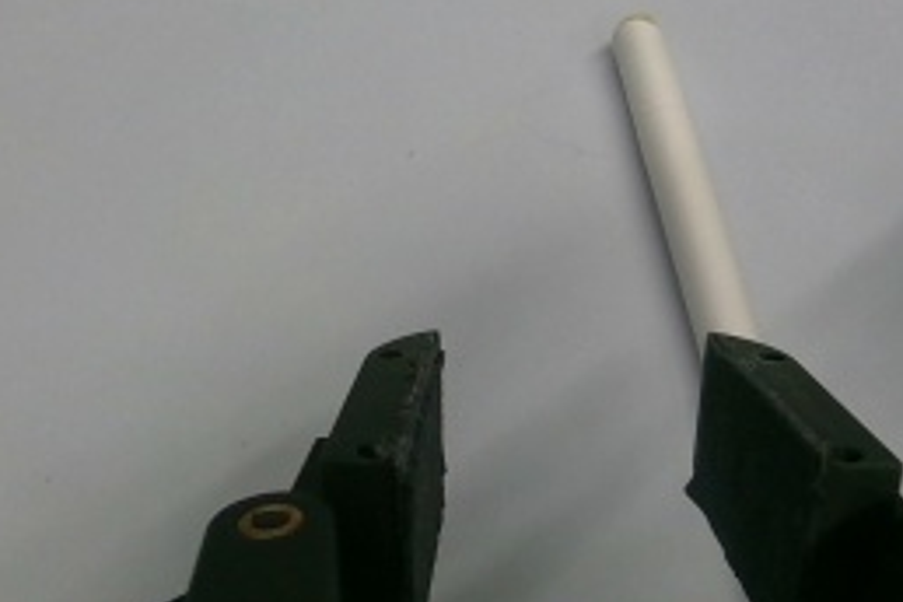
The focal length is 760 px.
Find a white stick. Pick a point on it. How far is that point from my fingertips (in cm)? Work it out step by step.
Where the fingertips would meet: pixel (572, 393), depth ≈ 11.4 cm
White stick: pixel (680, 187), depth ≈ 16.8 cm
Ahead = object depth - fingertip depth = 16.8 - 11.4 = 5.4 cm
Right of the fingertips ≈ 2.9 cm
Down from the fingertips ≈ -4.2 cm
Total distance = √(ahead² + right² + down²) = √(5.4² + 2.9² + (-4.2)²) = 7.4 cm
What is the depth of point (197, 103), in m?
0.181
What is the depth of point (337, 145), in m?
0.179
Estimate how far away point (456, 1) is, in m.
0.198
